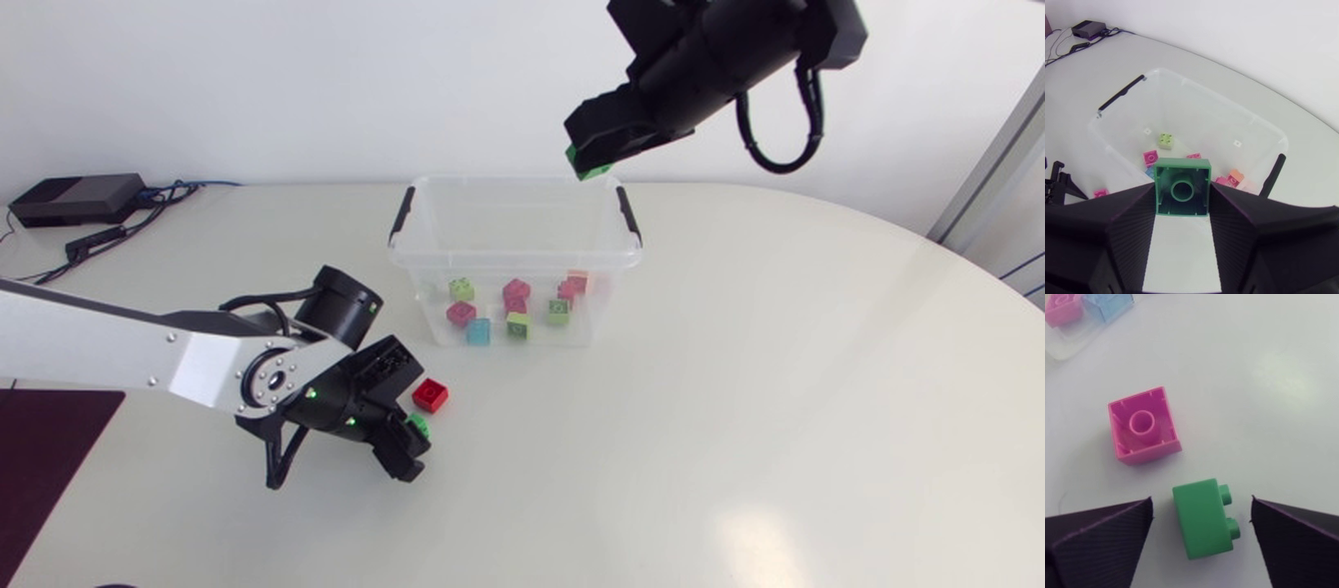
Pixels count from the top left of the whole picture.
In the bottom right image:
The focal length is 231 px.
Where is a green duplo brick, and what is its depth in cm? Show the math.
Location: (1206, 516)
Opposite edges: (1179, 524), (1225, 513)
Size in pixels = √((1225 − 1179)² + (524 − 513)²) = 47 px
True size ≈ 2.0 cm
Distance from the camera = focal length × true size / size in pixels = 231 × 2.0 / 47 = 9.8 cm
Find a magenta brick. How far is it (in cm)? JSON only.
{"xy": [1145, 425], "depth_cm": 11.9}
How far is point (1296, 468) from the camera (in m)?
0.126
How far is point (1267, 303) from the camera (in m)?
0.164
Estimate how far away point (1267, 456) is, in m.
0.129
